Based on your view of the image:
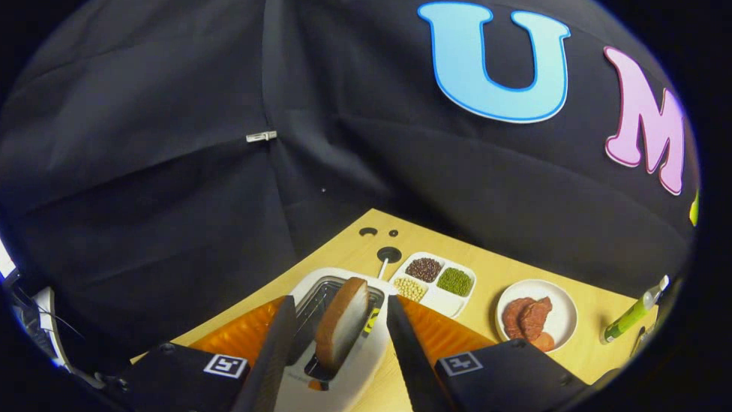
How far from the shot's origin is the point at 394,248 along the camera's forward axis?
1.865 feet

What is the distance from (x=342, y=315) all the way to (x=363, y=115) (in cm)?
57.7

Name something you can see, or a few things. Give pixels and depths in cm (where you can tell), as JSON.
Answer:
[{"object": "table", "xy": [496, 270], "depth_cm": 48.6}, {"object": "white toaster", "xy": [338, 383], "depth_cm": 15.7}, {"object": "white divided tray", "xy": [436, 279], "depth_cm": 46.2}, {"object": "white plate", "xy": [563, 317]}]

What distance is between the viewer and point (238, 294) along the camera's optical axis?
78.0 cm

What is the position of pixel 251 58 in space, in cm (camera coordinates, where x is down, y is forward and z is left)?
(-52.2, 56.4, 33.9)

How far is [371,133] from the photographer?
2.079 feet

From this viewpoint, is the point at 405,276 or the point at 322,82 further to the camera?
the point at 322,82

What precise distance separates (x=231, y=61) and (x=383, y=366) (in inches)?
35.53

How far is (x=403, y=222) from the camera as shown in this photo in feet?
2.192

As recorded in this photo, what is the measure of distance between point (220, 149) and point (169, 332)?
0.778 m

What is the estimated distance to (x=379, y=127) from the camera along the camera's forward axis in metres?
0.611

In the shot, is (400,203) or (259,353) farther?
(400,203)

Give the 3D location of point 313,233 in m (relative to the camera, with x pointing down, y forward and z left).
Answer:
(0.123, 0.952, 0.205)

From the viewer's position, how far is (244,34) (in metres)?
0.500

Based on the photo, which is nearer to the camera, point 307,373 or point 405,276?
point 307,373

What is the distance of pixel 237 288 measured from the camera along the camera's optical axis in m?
0.773

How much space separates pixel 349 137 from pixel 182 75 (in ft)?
1.740

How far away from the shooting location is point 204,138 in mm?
545
